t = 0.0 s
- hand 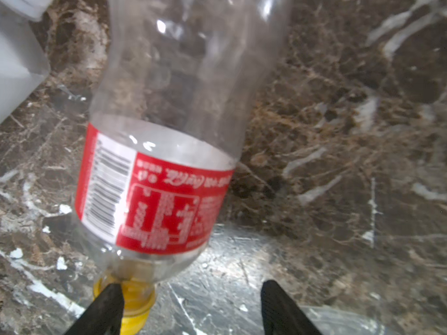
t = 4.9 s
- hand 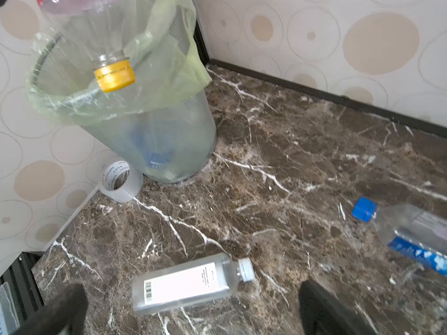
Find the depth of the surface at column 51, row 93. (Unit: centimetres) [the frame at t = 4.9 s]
approximately 32.3 cm
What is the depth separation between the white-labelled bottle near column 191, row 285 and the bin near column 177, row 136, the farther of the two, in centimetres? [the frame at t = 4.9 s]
approximately 5.5 cm
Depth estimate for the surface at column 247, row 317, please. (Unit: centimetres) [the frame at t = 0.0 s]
approximately 13.7 cm
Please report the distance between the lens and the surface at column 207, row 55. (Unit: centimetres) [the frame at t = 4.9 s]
approximately 68.6 cm
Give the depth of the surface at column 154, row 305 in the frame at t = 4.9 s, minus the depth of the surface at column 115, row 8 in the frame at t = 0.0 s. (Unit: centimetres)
22.1 cm
